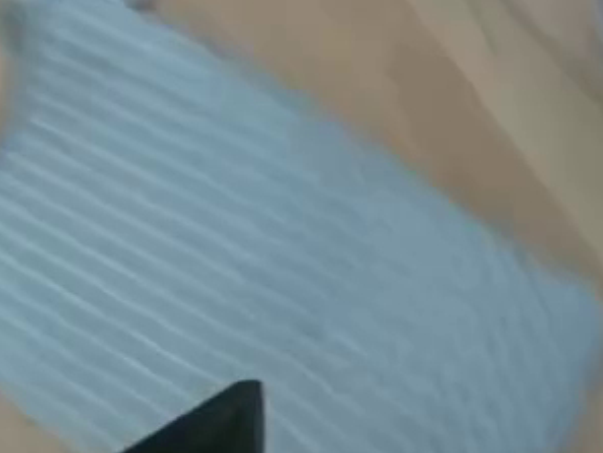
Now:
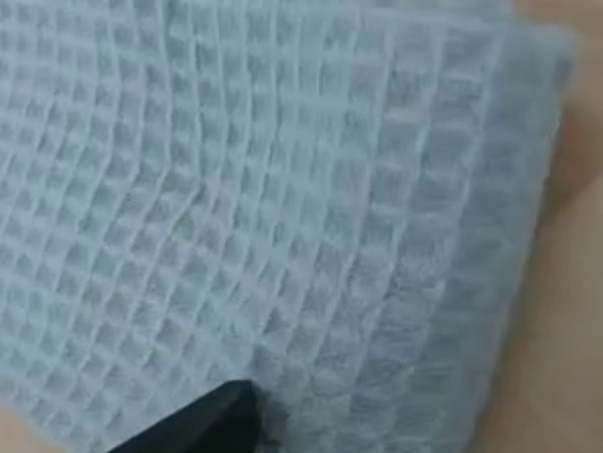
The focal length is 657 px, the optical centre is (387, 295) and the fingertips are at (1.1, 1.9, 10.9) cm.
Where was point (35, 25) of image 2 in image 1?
[196, 167]
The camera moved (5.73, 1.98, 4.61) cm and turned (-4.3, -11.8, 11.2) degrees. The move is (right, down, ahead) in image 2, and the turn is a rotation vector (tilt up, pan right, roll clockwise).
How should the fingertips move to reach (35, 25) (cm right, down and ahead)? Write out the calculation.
In image 1: (196, 167)
Lens distortion: small
With the camera's turn undone = (196, 167) rotated by (4.3, 11.8, -11.2) degrees = (309, 147)
Disparity in x = 309 − 35 = 274 px
Pixels from centre = 309 − 387 = -78 px
Depth = (focal length × move right − pixels from centre × move ahead) ÷ disparity = (657 × 5.73 − (-78) × 4.61) ÷ 274 = (3764.61 − (-359.58)) ÷ 274 = 4124.19 ÷ 274 = 15.1 cm
Right of the camera = (x − centre x) × depth ÷ focal length = (35 − 387) × 15.1 ÷ 657 = -8.1 cm
Down from the camera = (y − centre y) × depth ÷ focal length = (25 − 295) × 15.1 ÷ 657 = -6.2 cm
From the fingertips = (right, down, depth) − fingertips = (-8.1, -6.2, 15.1) − (1.1, 1.9, 10.9) = (-9.2, -8.1, 4.2) cm
Between the fingers? no
